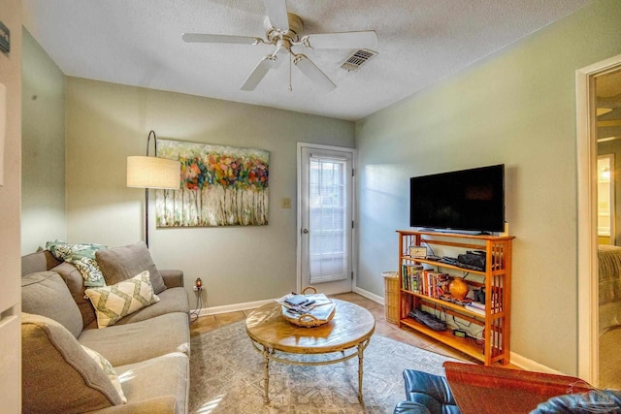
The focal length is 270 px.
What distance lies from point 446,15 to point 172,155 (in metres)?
2.84

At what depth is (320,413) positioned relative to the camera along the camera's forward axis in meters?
1.62

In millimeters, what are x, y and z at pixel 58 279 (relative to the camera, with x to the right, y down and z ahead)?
(-1547, 447, 1646)

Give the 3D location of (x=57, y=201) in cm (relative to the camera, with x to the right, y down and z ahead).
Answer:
(-233, -5, 247)

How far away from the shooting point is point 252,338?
1.70 meters

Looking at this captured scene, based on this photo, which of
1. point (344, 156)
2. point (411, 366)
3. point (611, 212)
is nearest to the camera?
point (411, 366)

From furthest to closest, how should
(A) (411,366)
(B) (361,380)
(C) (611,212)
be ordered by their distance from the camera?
(C) (611,212) > (A) (411,366) > (B) (361,380)

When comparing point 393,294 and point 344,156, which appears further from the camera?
point 344,156

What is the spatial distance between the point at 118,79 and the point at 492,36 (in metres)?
3.43

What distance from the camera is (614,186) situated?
2.68 meters

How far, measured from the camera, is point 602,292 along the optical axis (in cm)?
231

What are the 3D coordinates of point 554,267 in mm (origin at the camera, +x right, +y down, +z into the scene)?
(1745, 430, 1915)

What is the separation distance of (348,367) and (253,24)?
105 inches

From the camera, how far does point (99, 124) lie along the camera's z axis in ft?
9.06

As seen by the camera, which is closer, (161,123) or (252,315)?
(252,315)

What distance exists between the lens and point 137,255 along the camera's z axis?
235 centimetres

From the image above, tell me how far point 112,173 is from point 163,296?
4.83 ft

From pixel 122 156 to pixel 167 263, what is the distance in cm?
124

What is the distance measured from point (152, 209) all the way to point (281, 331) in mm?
2115

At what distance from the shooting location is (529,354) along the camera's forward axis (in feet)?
6.75

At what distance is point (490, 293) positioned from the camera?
2.05 metres

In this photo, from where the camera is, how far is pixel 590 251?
5.70ft
